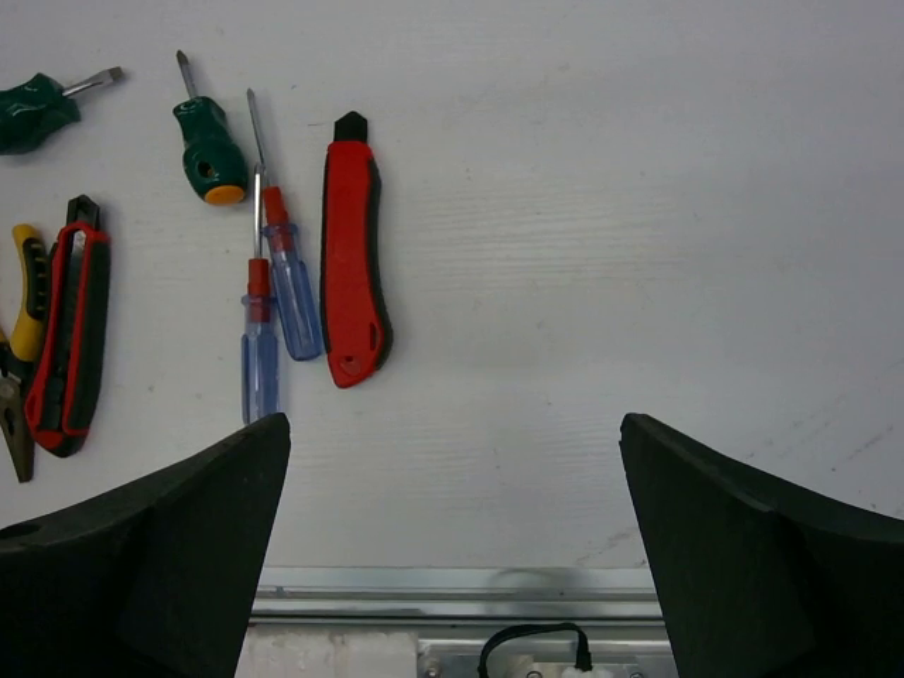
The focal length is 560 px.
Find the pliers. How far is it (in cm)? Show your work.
Location: (20, 352)
Endpoints: (11, 458), (33, 228)
Apparent span = sqrt((33 - 11)**2 + (458 - 228)**2) = 231 px
Physical span ~ 14.6 cm
Distance from the camera = focal length * physical span / apparent span = 560 * 14.6 / 231 = 35.4 cm
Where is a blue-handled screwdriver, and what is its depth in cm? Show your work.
Location: (300, 318)
Endpoints: (250, 89), (308, 359)
Apparent span = sqrt((308 - 250)**2 + (359 - 89)**2) = 276 px
Physical span ~ 16.6 cm
Distance from the camera = focal length * physical span / apparent span = 560 * 16.6 / 276 = 33.7 cm
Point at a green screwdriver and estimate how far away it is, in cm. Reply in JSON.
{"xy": [215, 165], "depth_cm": 30.4}
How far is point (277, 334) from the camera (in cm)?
33.6
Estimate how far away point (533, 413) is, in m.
0.328
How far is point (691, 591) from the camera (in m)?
0.105
